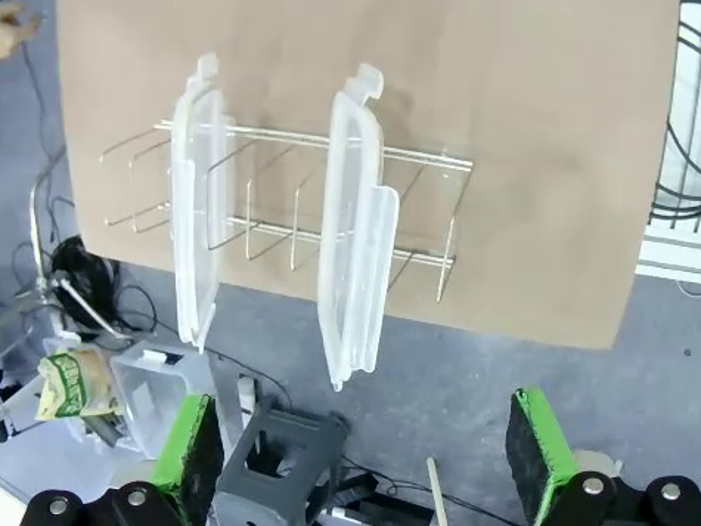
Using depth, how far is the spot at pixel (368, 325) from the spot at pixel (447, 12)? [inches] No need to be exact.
10 inches
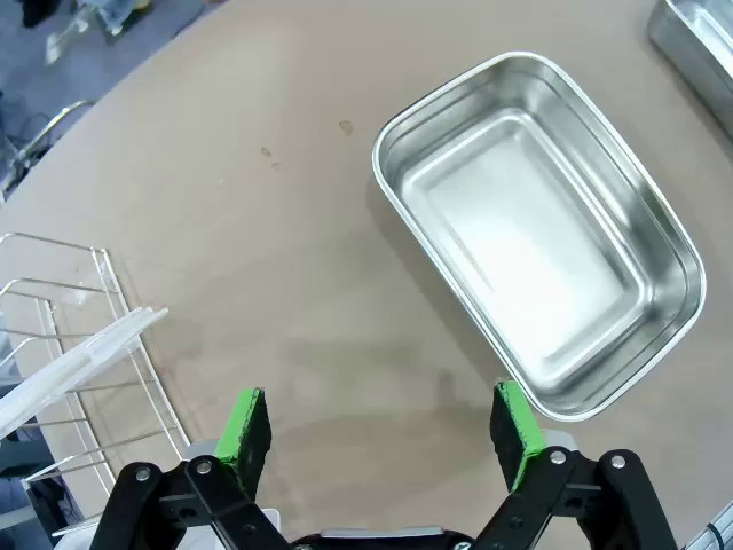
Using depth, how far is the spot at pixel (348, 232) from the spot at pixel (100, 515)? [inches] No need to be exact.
13 inches
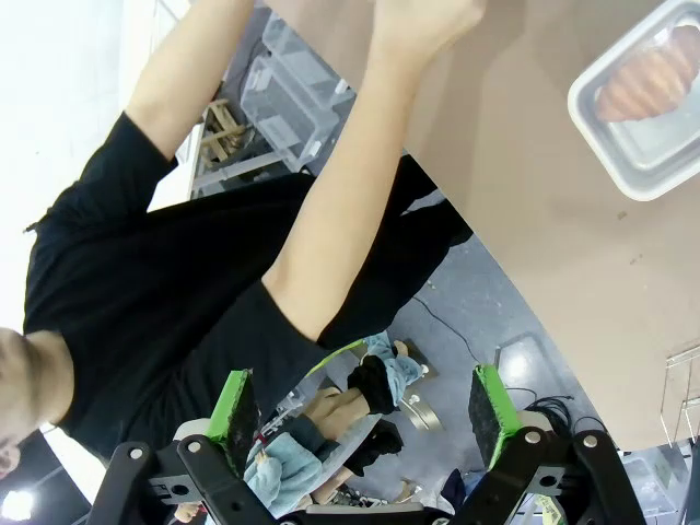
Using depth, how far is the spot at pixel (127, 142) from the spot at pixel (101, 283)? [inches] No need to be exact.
7 inches
